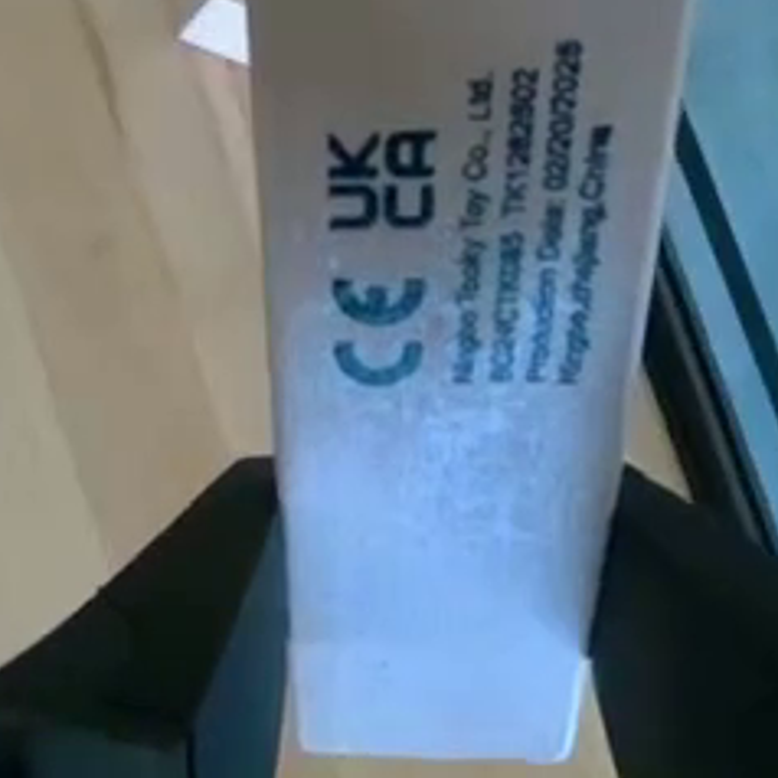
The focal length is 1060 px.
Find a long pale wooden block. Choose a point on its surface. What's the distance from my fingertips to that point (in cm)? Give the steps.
Where the fingertips would meet: pixel (419, 532), depth ≈ 10.9 cm
Long pale wooden block: pixel (465, 230), depth ≈ 7.8 cm
Ahead = object depth - fingertip depth = 7.8 - 10.9 = -3.1 cm
Right of the fingertips ≈ 0.0 cm
Down from the fingertips ≈ -2.7 cm
Straight-line distance = sqrt(ahead^2 + right^2 + down^2) = sqrt((-3.1)^2 + 0.0^2 + (-2.7)^2) = 4.1 cm
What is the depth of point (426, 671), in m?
0.104
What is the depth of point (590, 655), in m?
0.091
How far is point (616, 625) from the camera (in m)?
0.084
